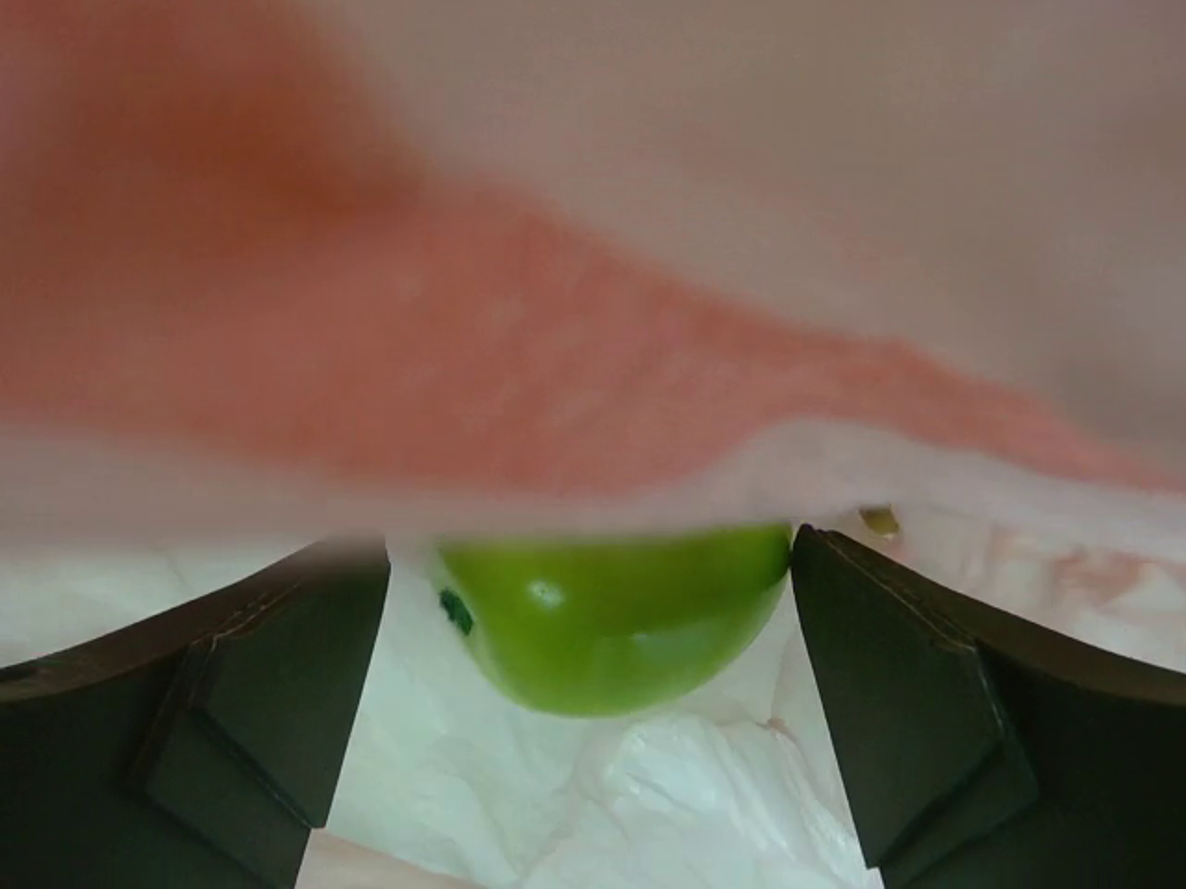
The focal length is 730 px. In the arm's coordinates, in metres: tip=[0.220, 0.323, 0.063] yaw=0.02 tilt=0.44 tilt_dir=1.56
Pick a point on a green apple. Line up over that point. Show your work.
Green apple: at (586, 628)
Spot straight below the gripper: (574, 533)
Gap right in the image ≈ 0.002 m
Gap up in the image ≈ -0.004 m
Image right, in the arm's axes = (cos(yaw), sin(yaw)) = (cos(0.02), sin(0.02)) = (1.000, 0.020)
Image up, in the arm's axes = (-sin(yaw), cos(yaw)) = (-0.020, 1.000)
Move = gap right · image right + gap up · image up = 0.002 · (1.000, 0.020) + (-0.004) · (-0.020, 1.000) = (0.002, -0.004) m
Target = tip + move = (0.220, 0.323) + (0.002, -0.004) = (0.222, 0.319) m
Length of the move = √(0.002² + (-0.004)²) = 0.004 m
Lined up before the move (within 0.02 m)? 0.004 < 0.02, so yes
